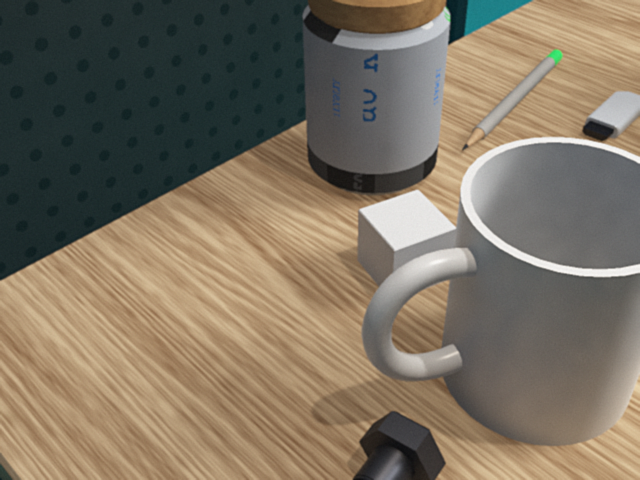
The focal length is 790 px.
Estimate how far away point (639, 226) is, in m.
0.282
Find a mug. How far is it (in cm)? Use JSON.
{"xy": [524, 310], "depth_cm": 24.7}
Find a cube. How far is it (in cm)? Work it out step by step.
Location: (400, 234)
Opposite edges: (357, 254), (439, 211)
Apparent span = sqrt((439 - 357)^2 + (254 - 211)^2) = 93 px
True span ≈ 4.2 cm
Depth = focal length * true span / apparent span = 790 * 4.2 / 93 = 35.7 cm
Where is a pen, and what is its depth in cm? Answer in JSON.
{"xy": [513, 98], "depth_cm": 45.1}
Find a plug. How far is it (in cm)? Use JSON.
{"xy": [613, 116], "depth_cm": 43.3}
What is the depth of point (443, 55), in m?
0.361
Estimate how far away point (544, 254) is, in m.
0.317
